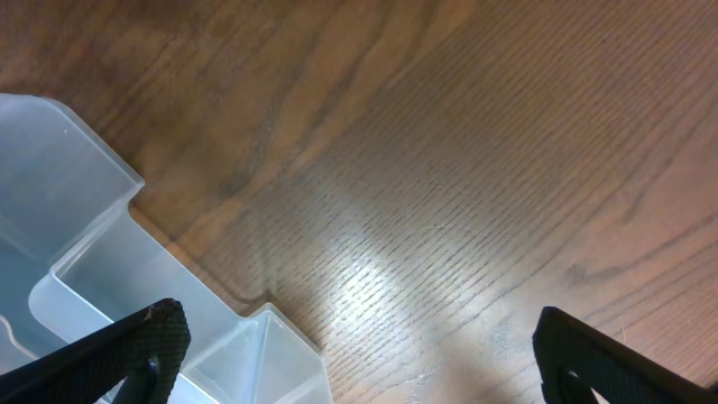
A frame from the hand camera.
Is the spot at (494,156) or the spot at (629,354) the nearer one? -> the spot at (629,354)
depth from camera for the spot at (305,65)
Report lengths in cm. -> 19.2cm
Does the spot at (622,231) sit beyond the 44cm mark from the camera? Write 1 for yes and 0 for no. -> 0
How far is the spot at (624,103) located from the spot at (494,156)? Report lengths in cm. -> 8.7cm
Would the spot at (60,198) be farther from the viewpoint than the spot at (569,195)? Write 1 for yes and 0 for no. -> 0
